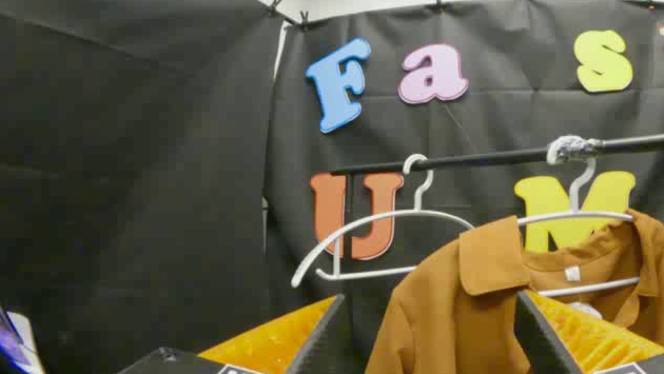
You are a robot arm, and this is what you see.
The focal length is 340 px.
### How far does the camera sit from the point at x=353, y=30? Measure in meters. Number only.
1.123

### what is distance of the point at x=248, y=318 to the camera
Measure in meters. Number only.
1.017

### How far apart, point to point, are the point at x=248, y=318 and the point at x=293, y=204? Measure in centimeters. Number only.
45.9

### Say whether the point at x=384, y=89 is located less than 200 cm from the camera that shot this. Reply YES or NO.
YES

